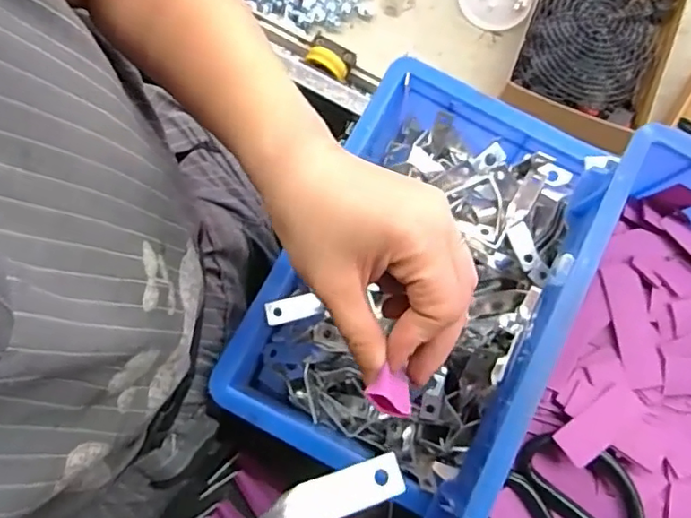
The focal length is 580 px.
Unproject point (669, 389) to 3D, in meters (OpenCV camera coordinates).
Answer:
(0.204, 0.082, 0.363)

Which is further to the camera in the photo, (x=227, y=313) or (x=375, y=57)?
(x=375, y=57)

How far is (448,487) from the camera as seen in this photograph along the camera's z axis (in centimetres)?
37.2

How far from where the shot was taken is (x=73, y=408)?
0.26 meters

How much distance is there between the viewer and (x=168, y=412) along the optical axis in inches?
15.16

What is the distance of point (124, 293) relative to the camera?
26.1cm

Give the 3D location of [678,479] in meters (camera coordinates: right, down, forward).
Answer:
(0.200, 0.132, 0.348)

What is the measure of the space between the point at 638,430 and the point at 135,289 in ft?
0.96

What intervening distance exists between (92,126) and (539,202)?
322 mm

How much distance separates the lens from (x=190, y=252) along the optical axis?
1.074ft

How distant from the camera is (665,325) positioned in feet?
1.21

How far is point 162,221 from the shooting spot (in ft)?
0.97

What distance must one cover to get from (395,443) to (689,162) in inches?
11.27

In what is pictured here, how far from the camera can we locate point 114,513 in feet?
1.39

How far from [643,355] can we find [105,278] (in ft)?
1.04

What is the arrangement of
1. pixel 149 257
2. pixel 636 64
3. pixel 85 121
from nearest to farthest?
1. pixel 85 121
2. pixel 149 257
3. pixel 636 64

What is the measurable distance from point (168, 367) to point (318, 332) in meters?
0.14

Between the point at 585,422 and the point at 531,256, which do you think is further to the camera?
the point at 531,256

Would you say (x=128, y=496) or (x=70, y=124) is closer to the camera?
(x=70, y=124)

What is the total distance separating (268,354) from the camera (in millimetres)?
458

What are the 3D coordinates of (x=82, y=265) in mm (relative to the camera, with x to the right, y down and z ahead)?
(-105, 3, 236)

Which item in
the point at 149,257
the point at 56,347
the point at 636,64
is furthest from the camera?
the point at 636,64
